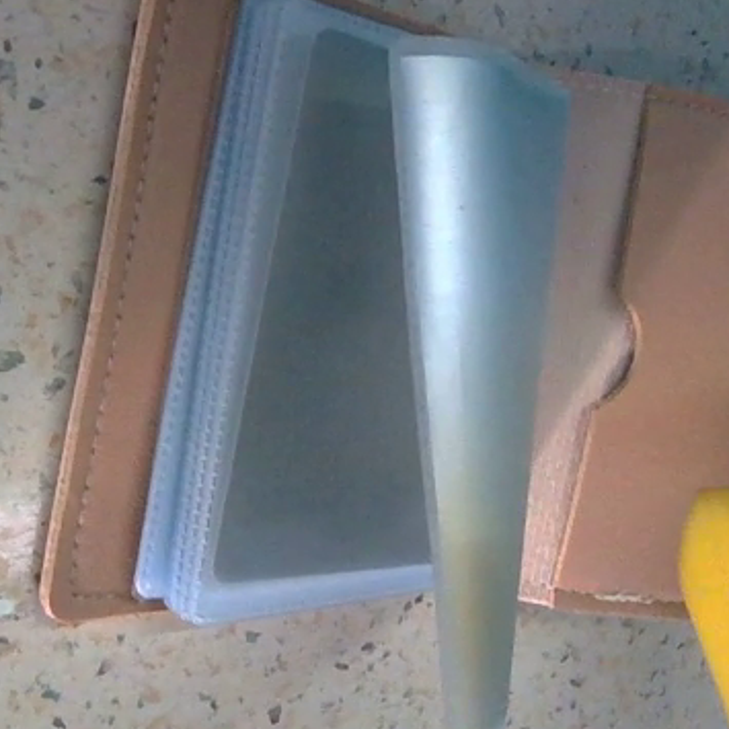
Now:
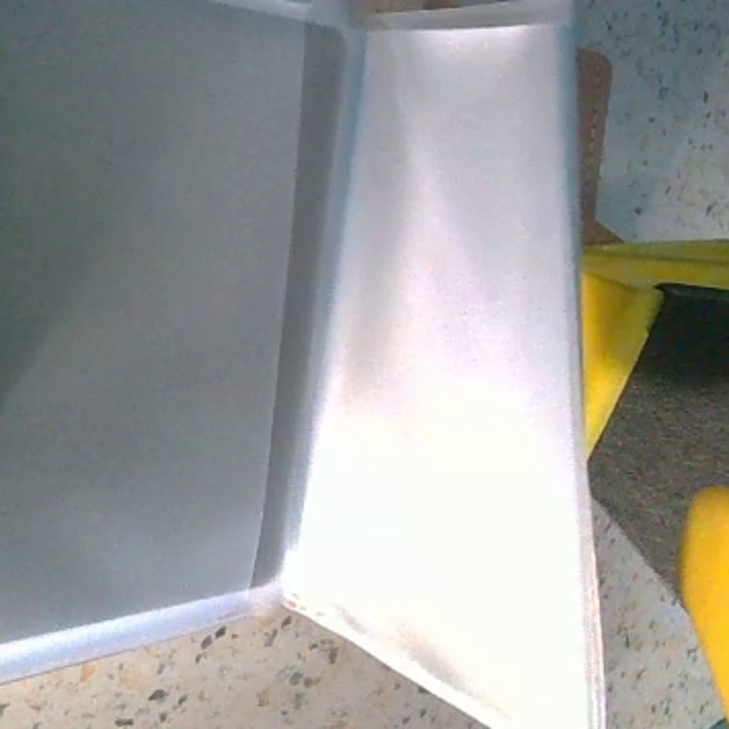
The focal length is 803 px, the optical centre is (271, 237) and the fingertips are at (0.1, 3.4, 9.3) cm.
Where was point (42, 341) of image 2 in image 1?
[336, 330]
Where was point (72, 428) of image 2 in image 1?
[348, 403]
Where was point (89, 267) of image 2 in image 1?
[368, 273]
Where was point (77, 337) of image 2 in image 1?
[357, 329]
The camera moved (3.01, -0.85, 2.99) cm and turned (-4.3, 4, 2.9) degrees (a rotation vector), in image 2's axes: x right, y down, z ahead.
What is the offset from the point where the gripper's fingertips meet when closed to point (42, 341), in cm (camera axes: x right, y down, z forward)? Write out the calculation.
Match in image 1: (336, 330)
Lens distortion: small
Corrected for the turn = (336, 330) rotated by (4.3, -4, -2.9) degrees = (283, 267)
Disparity in x = 283 - 42 = 241 px
Pixels from centre = 283 - 271 = 12 px
Depth = (focal length · move right - pixels from centre · move ahead) / disparity = (803 · 3.01 - 12 · 2.99) / 241 = (2417.03 - 35.88) / 241 = 2381.15 / 241 = 9.9 cm
Right of the camera = (x - centre x) · depth / focal length = (42 - 271) · 9.9 / 803 = -2.8 cm
Down from the camera = (y - centre y) · depth / focal length = (341 - 237) · 9.9 / 803 = 1.3 cm
From the fingertips = (right, down, depth) - fingertips = (-2.8, 1.3, 9.9) - (0.1, 3.4, 9.3) = (-2.9, -2.1, 0.6) cm
Between the fingers? maybe
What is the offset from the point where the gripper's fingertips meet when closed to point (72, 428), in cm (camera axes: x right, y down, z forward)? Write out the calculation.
Match in image 1: (348, 403)
Lens distortion: small
Corrected for the turn = (348, 403) rotated by (4.3, -4, -2.9) degrees = (298, 338)
Disparity in x = 298 - 72 = 226 px
Pixels from centre = 298 - 271 = 27 px
Depth = (focal length · move right - pixels from centre · move ahead) / disparity = (803 · 3.01 - 27 · 2.99) / 226 = (2417.03 - 80.73) / 226 = 2336.3 / 226 = 10.3 cm
Right of the camera = (x - centre x) · depth / focal length = (72 - 271) · 10.3 / 803 = -2.6 cm
Down from the camera = (y - centre y) · depth / focal length = (428 - 237) · 10.3 / 803 = 2.4 cm
From the fingertips = (right, down, depth) - fingertips = (-2.6, 2.4, 10.3) - (0.1, 3.4, 9.3) = (-2.7, -1.0, 1.0) cm
Between the fingers? maybe
